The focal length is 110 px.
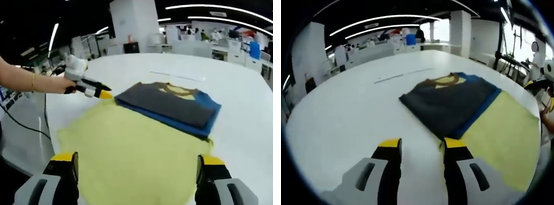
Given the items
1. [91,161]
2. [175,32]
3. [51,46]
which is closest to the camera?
[91,161]

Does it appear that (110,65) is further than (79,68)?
Yes

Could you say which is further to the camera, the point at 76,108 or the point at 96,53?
the point at 96,53

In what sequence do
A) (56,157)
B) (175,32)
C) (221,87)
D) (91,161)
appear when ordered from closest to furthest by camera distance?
(56,157) → (91,161) → (221,87) → (175,32)

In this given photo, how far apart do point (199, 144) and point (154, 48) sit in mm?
3134

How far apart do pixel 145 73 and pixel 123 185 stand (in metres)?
0.541

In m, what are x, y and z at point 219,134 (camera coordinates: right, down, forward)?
(0.194, 0.074, 0.199)

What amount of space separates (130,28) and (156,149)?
3363 mm

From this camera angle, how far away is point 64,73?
0.289m

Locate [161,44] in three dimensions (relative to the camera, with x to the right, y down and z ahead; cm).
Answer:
(62.8, -147.5, 251.0)

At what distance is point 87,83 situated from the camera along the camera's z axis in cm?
34.4

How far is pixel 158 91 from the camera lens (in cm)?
39.4

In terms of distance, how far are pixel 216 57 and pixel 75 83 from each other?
11.982ft

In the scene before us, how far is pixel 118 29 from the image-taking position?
297.8 centimetres

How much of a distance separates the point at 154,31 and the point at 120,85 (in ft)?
10.864

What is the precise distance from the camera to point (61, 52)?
4003 millimetres

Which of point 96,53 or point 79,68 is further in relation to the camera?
point 96,53

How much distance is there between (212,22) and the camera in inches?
137.64

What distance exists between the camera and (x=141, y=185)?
149 mm

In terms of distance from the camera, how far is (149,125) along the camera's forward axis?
270 millimetres

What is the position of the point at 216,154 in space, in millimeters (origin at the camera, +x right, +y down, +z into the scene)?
(158, 103, 161)

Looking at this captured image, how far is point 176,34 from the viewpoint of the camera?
2.101 meters

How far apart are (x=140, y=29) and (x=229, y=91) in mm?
3106
